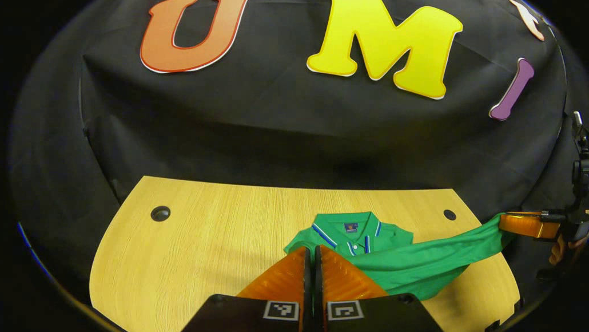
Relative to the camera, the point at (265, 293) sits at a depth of 7.2 centimetres.
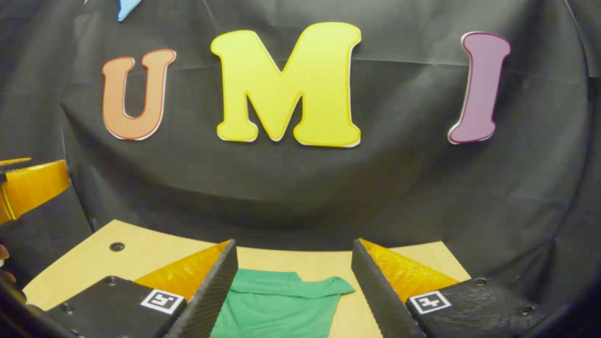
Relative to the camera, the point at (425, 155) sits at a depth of 52.0 centimetres.
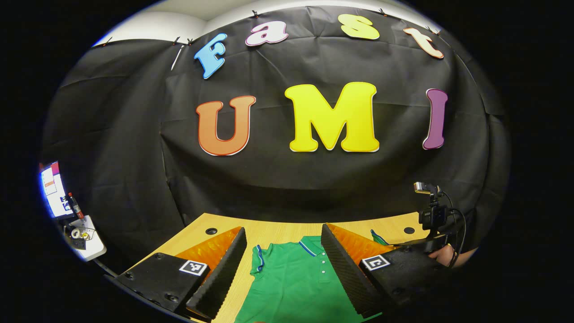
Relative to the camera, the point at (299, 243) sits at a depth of 40.6 centimetres.
